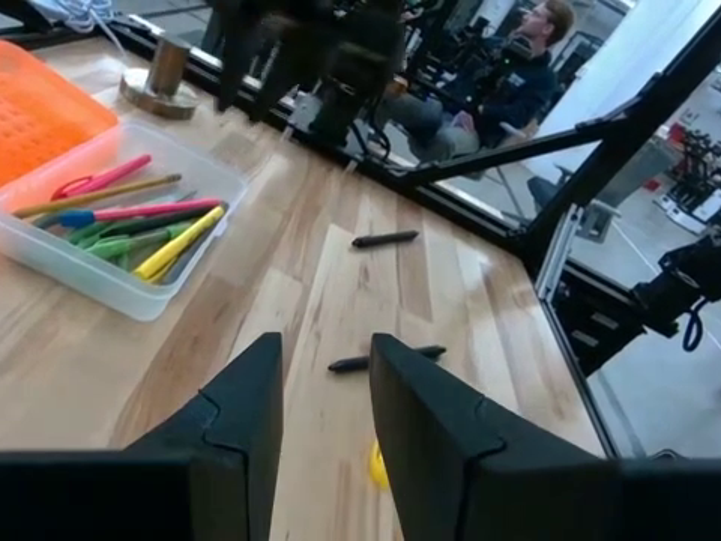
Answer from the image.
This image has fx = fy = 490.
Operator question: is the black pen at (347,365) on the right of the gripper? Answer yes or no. yes
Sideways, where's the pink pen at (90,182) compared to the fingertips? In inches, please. left by 6.9
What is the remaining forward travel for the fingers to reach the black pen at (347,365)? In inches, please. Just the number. 9.3
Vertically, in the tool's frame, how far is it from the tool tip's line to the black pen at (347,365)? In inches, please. down by 5.6
